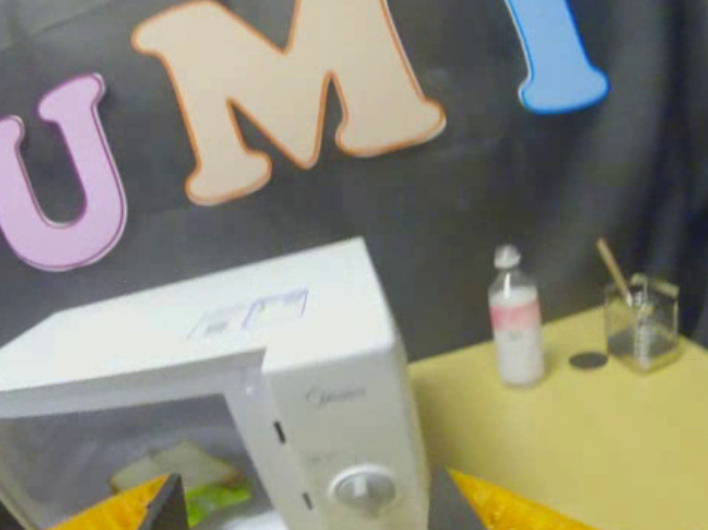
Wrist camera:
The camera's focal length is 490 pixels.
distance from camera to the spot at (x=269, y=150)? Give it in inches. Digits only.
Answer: 24.2
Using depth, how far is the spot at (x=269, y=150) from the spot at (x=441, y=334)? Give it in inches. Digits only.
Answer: 15.1
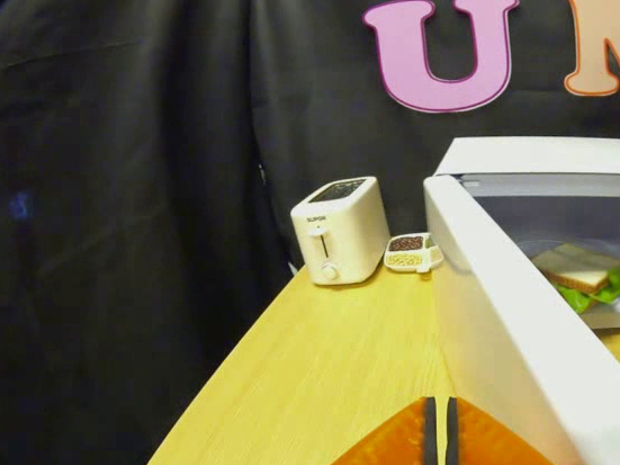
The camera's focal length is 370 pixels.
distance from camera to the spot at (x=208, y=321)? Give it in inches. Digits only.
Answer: 28.1
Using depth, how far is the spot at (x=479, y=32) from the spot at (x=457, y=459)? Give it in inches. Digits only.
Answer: 28.4
